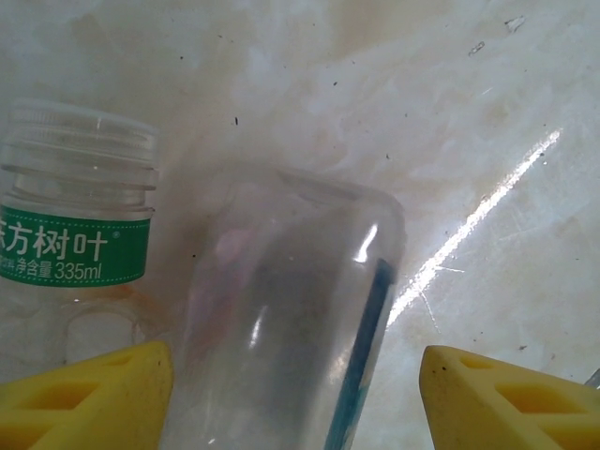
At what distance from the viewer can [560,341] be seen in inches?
5.69

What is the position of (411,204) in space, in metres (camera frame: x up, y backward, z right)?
(0.009, -0.139, 0.044)

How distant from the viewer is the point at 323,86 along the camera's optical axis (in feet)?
0.443

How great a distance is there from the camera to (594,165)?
13.7cm

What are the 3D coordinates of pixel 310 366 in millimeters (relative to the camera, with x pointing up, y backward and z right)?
(-52, -139, 6)

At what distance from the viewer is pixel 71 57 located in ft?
0.444

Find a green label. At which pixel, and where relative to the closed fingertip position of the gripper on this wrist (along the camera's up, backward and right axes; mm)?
(75, 234), offset (32, -3, -59)

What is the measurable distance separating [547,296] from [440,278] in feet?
0.142

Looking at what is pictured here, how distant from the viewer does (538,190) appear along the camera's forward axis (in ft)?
0.453

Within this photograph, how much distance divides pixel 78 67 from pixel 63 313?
0.303ft

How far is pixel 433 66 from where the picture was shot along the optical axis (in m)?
0.134

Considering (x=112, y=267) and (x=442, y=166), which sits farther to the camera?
(x=442, y=166)

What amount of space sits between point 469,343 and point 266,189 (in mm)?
100

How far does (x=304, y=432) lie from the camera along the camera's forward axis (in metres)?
0.142

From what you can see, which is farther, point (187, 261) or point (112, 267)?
point (187, 261)

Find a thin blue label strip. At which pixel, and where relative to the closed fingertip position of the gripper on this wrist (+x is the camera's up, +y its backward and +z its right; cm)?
(361, 361), offset (-1.8, -4.9, 2.6)

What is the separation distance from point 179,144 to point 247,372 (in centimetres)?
9.0

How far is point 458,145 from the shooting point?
137 mm
